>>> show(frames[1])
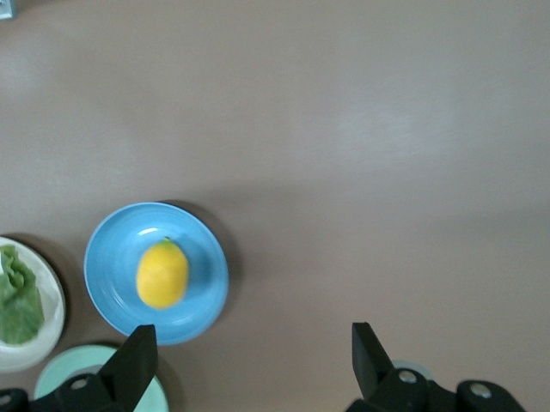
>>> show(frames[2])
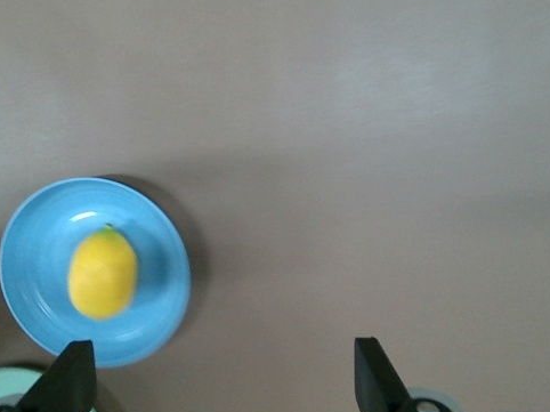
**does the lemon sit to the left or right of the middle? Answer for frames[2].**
left

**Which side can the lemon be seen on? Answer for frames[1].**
left

